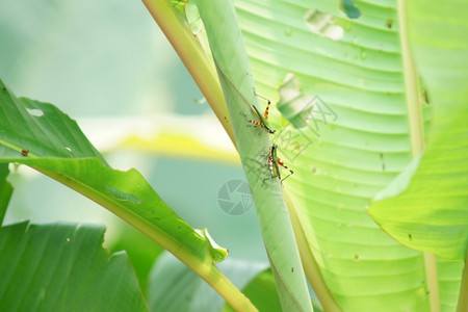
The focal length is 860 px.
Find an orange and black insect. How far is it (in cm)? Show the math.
Pixel: (261, 117)
Opposite edges: (255, 93), (268, 132)
Apparent size = sqrt((268 - 255)**2 + (132 - 93)**2) = 41 px
Real size ~ 3.2 cm
Distance = focal length * real size / apparent size = 860 * 3.2 / 41 = 67.1 cm
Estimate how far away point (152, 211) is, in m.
0.745
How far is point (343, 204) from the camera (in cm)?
81.7
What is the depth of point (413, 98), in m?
0.799
